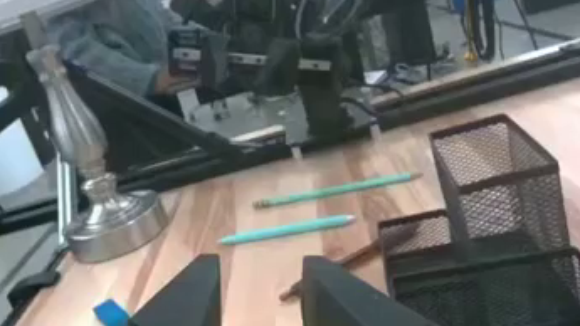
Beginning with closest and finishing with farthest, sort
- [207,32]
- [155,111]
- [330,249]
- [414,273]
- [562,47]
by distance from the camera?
[414,273], [330,249], [207,32], [155,111], [562,47]

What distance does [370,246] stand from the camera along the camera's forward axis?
488mm

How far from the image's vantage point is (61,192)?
72.0 centimetres

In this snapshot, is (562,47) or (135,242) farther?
(562,47)

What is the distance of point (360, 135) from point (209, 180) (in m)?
0.218

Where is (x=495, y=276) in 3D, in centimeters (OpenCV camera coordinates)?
(13.7, 7.8, 39.1)

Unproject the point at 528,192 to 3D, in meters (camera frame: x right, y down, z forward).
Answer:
(0.140, 0.018, 0.348)

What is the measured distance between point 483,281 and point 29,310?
44.2 centimetres

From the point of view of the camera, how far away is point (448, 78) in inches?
33.24

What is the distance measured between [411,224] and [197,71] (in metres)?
0.274

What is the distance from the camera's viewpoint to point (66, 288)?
1.862 feet

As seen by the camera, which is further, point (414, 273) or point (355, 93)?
point (355, 93)

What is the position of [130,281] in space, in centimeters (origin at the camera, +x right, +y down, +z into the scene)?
(-16.6, 12.3, 54.6)

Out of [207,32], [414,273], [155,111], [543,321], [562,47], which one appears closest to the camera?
[543,321]

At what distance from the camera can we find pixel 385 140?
0.728m

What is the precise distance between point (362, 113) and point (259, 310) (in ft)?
1.322

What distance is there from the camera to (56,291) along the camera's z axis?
571mm

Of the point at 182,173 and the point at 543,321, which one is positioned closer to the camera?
the point at 543,321

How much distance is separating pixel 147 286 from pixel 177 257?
0.053 m

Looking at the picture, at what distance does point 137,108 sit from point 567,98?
21.03 inches

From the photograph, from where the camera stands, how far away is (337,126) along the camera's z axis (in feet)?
2.496

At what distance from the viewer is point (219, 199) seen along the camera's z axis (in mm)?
693

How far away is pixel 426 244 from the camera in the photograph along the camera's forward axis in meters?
0.472
